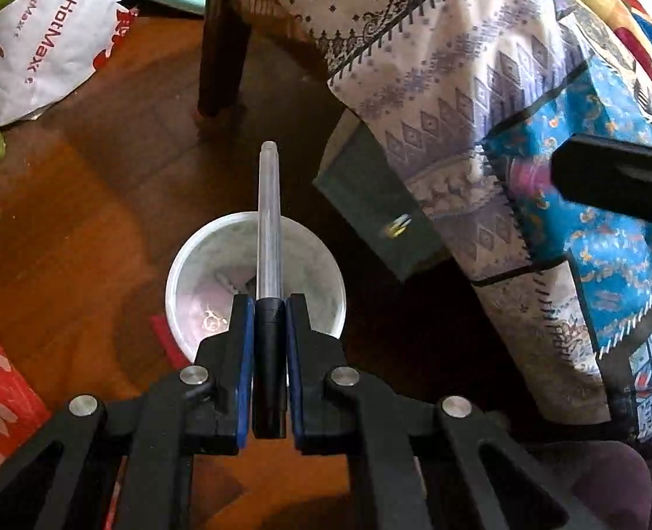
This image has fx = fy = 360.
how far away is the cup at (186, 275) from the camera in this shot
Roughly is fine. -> about 14 inches
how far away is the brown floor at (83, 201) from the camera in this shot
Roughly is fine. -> about 19 inches
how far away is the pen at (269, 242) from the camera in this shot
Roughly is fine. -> about 5 inches
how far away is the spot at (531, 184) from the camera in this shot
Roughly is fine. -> about 9 inches
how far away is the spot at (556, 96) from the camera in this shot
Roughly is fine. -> about 9 inches
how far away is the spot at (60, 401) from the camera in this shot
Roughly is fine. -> about 16 inches
